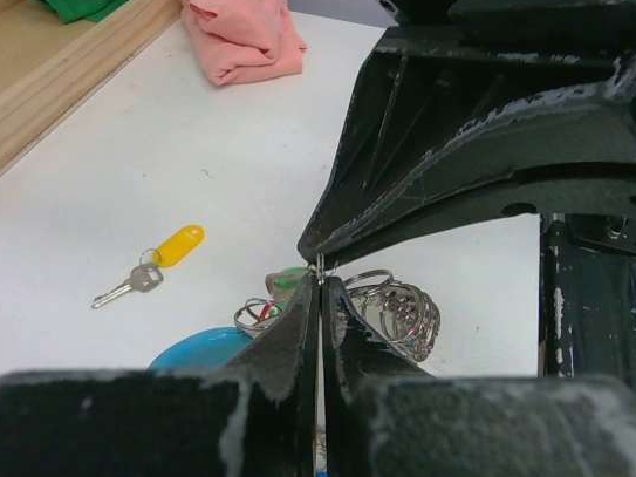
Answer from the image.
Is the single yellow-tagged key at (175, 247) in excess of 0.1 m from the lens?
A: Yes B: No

A

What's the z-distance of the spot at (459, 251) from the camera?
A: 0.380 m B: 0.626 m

A

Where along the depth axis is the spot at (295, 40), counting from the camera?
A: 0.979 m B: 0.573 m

B

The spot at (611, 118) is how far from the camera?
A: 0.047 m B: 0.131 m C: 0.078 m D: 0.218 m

C

